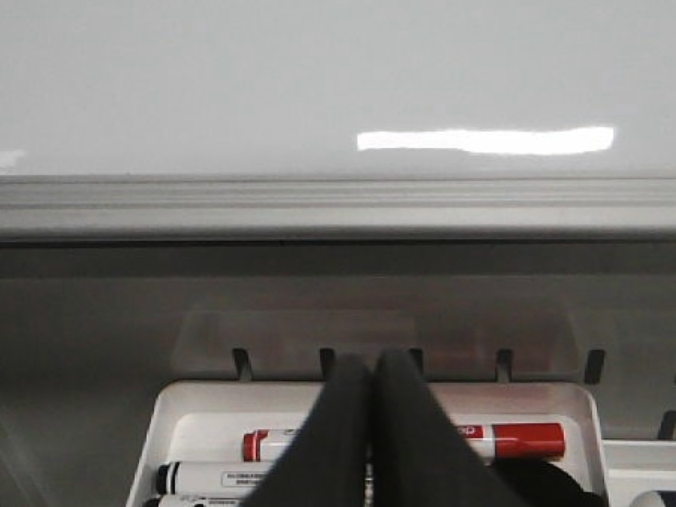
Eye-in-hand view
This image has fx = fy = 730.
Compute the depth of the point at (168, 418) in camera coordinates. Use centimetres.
Around 35.2 cm
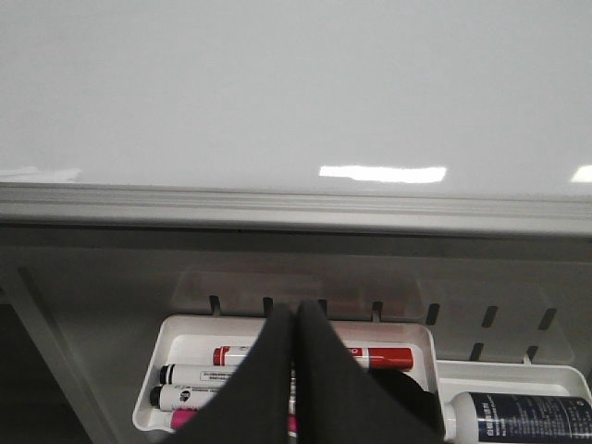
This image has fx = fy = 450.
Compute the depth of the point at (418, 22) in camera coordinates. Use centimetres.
Around 22.0 cm
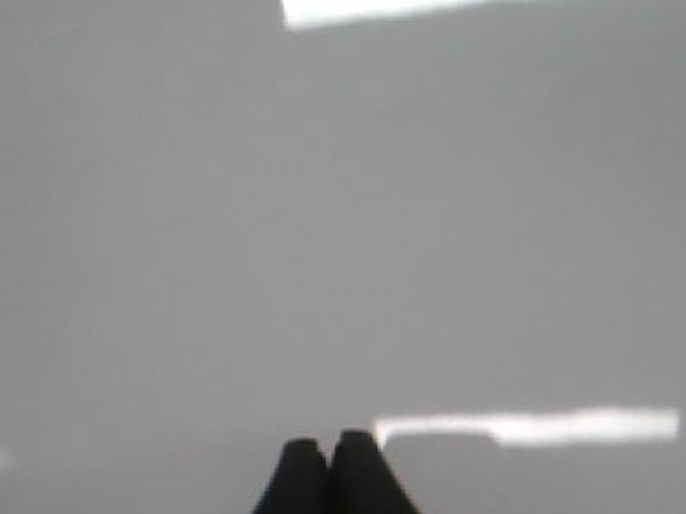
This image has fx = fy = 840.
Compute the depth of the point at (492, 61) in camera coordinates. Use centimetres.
Around 28.2 cm
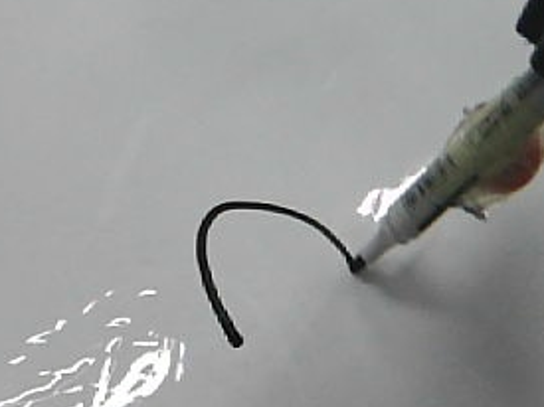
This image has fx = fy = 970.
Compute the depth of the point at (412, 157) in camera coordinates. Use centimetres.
Around 34.8 cm
